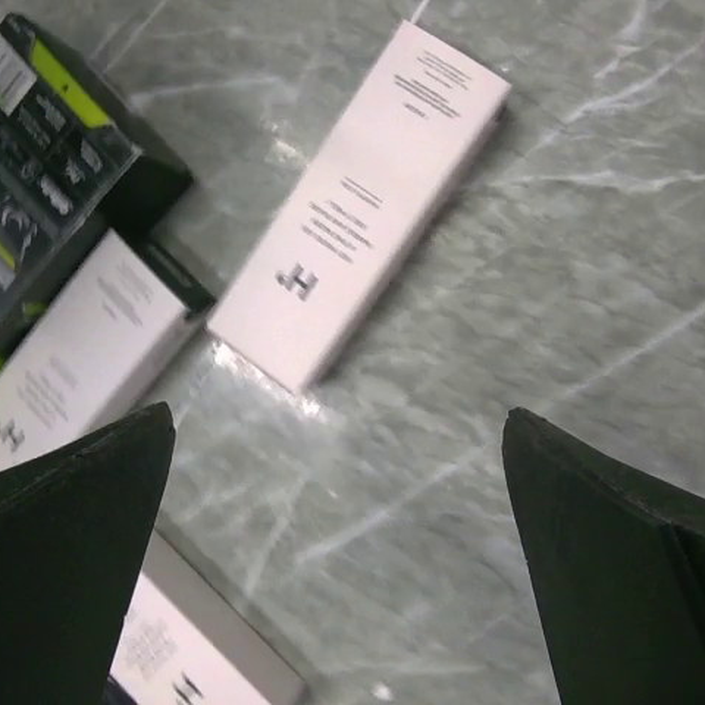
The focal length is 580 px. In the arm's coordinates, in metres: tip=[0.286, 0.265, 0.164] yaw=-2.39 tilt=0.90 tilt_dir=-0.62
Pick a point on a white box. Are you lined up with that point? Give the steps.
White box: pixel (422, 113)
Where the gripper would land if it went straight down: (416, 387)
Gap right in the image ≈ 0.009 m
Gap up in the image ≈ 0.121 m
Image right, in the arm's axes = (cos(yaw), sin(yaw)) = (cos(-2.39), sin(-2.39)) = (-0.731, -0.683)
Image up, in the arm's axes = (-sin(yaw), cos(yaw)) = (0.683, -0.731)
Move = gap right · image right + gap up · image up = 0.009 · (-0.731, -0.683) + 0.121 · (0.683, -0.731) = (0.076, -0.095) m
Target = tip + move = (0.286, 0.265) + (0.076, -0.095) = (0.362, 0.170) m
Distance to move = √(0.076² + (-0.095)²) = 0.122 m
Lined up (within 0.02 m)? 0.122 ≥ 0.02, so no
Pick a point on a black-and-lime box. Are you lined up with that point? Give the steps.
Black-and-lime box: pixel (34, 157)
Where the gripper would land if it went straight down: (416, 387)
Gap right in the image ≈ -0.168 m
Gap up in the image ≈ 0.109 m
Image right, in the arm's axes = (cos(yaw), sin(yaw)) = (cos(-2.39), sin(-2.39)) = (-0.731, -0.683)
Image up, in the arm's axes = (-sin(yaw), cos(yaw)) = (0.683, -0.731)
Move = gap right · image right + gap up · image up = -0.168 · (-0.731, -0.683) + 0.109 · (0.683, -0.731) = (0.197, 0.035) m
Target = tip + move = (0.286, 0.265) + (0.197, 0.035) = (0.483, 0.300) m
Distance to move = √(0.197² + 0.035²) = 0.200 m
Lined up (within 0.02 m)? 0.200 ≥ 0.02, so no
